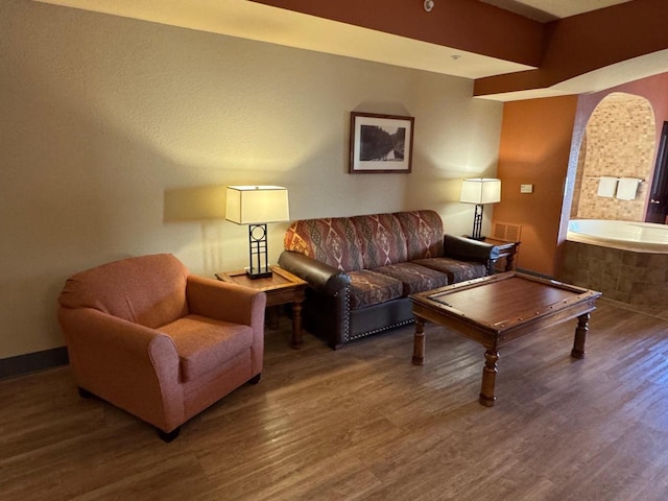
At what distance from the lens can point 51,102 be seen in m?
2.58

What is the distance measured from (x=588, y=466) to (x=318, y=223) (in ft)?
8.42

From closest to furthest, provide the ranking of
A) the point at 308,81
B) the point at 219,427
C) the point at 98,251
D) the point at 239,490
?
the point at 239,490 < the point at 219,427 < the point at 98,251 < the point at 308,81

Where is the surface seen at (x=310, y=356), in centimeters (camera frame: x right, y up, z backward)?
(-18, -81, -313)

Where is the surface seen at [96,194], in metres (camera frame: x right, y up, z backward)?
(-1.62, 0.38, -2.81)

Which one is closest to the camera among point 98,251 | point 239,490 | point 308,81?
point 239,490

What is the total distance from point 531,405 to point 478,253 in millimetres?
1837

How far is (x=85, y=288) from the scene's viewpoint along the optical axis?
7.73ft

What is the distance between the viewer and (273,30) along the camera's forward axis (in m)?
2.95

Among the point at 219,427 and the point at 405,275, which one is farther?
the point at 405,275

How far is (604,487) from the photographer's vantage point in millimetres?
1943

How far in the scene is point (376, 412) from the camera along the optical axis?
247 cm

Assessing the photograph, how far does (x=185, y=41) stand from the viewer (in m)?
2.96

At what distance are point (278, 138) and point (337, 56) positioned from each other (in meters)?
0.94

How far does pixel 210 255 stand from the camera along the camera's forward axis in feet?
11.1

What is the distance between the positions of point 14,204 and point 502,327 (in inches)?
122

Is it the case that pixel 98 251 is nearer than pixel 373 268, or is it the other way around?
pixel 98 251

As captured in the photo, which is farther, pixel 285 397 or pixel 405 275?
pixel 405 275

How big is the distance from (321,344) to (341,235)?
1.04m

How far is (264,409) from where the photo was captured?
8.11ft

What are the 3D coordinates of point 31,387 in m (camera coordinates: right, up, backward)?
(-1.93, -0.88, -2.63)

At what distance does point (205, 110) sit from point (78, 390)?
2114 mm

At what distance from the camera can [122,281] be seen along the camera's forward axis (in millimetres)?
2531
